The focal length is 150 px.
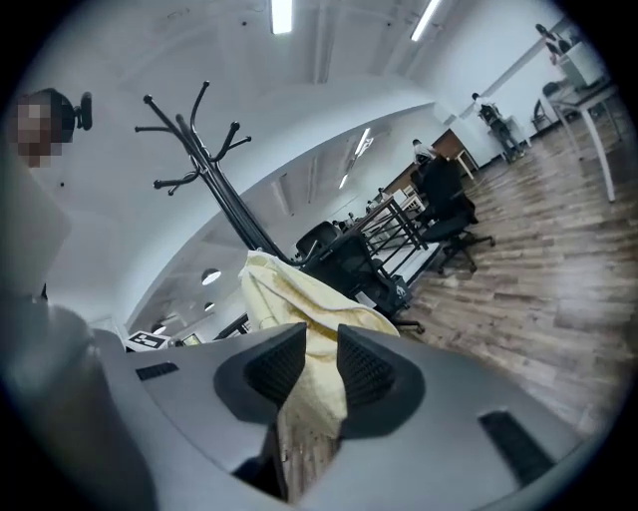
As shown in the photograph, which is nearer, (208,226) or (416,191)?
(208,226)

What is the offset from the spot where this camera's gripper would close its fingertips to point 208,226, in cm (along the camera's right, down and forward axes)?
(-137.6, -37.3, 147.2)

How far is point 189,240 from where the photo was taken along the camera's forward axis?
58.29 inches

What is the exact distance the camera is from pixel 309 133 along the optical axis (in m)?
1.748

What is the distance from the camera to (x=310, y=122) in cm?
176.7

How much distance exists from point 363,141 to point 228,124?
12.368ft

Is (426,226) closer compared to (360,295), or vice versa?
(360,295)

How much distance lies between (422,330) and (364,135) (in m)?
4.822

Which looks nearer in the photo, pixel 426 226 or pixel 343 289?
pixel 343 289

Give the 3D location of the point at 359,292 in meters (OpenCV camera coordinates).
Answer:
(0.253, 0.275, 0.982)

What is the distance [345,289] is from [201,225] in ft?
5.702

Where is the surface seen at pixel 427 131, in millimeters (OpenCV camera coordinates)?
(2931, -3369, 2992)

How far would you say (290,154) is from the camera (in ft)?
5.542

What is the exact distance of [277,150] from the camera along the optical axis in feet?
5.502

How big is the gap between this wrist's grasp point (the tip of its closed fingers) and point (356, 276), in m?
0.961

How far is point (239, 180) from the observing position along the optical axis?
1585 mm

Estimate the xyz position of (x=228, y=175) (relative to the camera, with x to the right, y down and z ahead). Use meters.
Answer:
(-1.154, -0.955, 1.575)

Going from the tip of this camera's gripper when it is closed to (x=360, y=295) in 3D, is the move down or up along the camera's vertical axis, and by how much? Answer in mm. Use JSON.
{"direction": "down", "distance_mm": 245}

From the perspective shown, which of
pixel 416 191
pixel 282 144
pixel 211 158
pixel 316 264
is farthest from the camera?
pixel 416 191

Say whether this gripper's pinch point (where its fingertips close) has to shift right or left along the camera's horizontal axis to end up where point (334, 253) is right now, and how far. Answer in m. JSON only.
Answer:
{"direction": "right", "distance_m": 0.086}

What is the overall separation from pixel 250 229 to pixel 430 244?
235.4 cm

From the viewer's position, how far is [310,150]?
174.7cm

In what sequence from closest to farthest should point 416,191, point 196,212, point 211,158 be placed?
point 211,158 → point 196,212 → point 416,191

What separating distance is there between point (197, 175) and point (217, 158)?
0.215 feet

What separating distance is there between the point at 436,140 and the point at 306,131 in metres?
3.848

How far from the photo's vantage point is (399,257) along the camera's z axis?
2121 millimetres

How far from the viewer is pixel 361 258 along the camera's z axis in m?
0.999
